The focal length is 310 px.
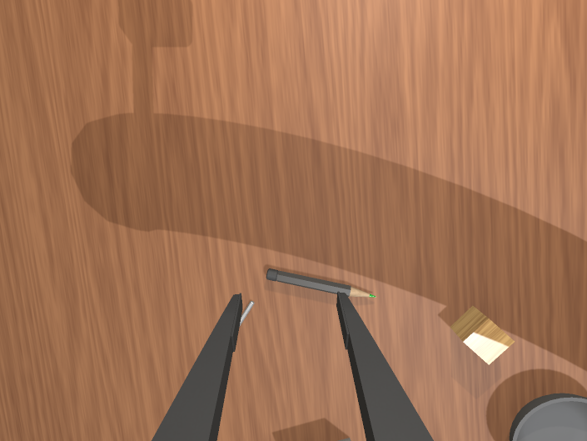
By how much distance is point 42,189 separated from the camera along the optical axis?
29.8 centimetres

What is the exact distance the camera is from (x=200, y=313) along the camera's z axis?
0.293 meters

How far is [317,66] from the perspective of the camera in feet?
0.851

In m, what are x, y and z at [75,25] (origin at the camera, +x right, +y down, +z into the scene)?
(-0.196, -0.175, 0.279)

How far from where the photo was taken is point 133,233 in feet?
0.959

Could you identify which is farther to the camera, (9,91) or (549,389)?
(9,91)

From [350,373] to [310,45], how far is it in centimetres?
28.6

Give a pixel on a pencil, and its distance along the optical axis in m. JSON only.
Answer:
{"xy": [315, 283], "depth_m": 0.268}

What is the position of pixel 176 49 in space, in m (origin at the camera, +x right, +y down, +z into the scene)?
(-0.102, -0.148, 0.271)

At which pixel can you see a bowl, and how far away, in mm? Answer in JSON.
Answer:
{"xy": [554, 422], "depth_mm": 263}

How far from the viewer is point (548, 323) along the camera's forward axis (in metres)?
0.259

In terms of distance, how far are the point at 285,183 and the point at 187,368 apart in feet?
0.658

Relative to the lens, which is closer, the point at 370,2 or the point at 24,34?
the point at 370,2

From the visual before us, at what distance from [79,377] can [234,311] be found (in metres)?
0.278

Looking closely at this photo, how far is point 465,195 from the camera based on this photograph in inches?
10.11

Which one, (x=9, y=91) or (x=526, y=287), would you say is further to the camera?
(x=9, y=91)

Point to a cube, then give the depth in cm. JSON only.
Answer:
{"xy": [481, 335], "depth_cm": 24.0}

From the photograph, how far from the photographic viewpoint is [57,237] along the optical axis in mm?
301

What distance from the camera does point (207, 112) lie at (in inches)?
10.76

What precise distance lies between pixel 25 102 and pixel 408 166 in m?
0.354
